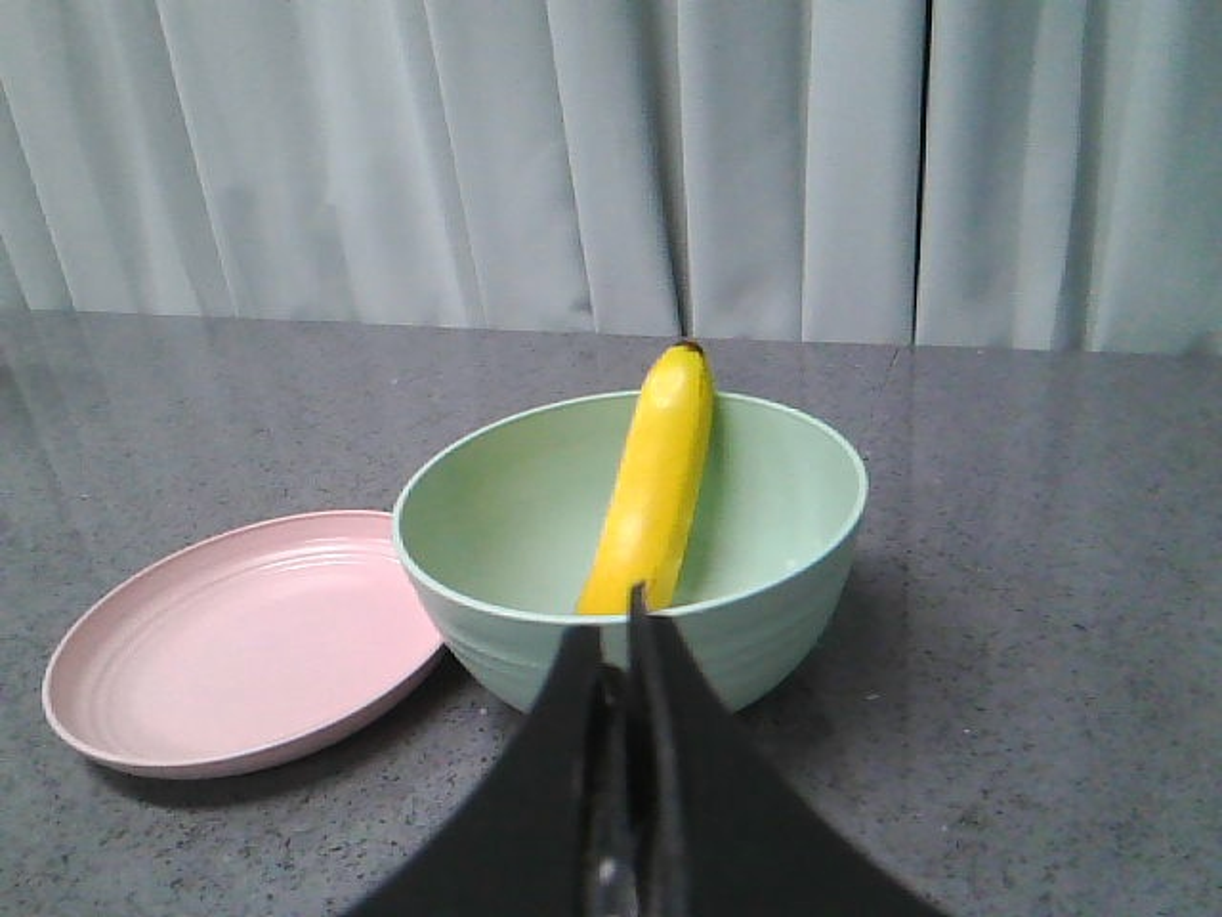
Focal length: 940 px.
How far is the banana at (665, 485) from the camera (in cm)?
44.6
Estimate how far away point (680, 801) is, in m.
0.075
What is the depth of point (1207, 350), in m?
0.697
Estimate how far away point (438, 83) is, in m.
0.831
